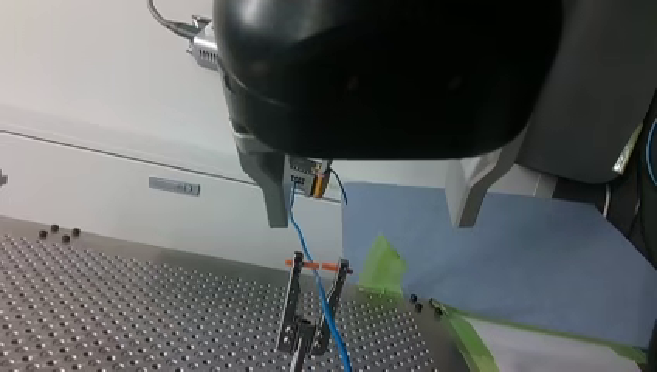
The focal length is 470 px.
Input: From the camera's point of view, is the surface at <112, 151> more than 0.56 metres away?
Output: yes
